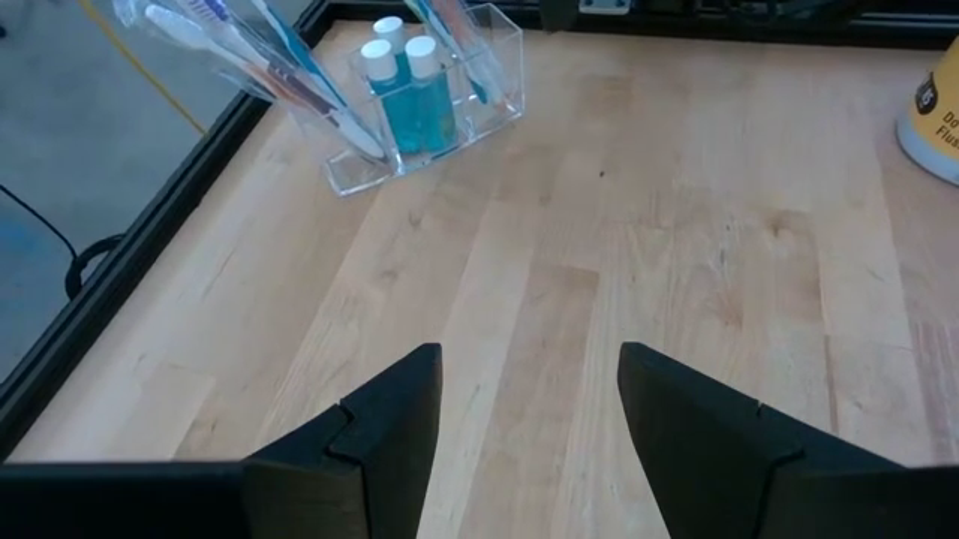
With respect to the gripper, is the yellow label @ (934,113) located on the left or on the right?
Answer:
right
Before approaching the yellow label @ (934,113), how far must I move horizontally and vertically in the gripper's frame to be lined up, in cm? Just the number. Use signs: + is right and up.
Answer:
(30.1, 4.7)
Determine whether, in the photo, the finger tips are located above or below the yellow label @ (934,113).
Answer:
below
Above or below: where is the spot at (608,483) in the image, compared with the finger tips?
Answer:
below
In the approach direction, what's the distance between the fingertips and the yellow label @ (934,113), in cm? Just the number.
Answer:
25.6
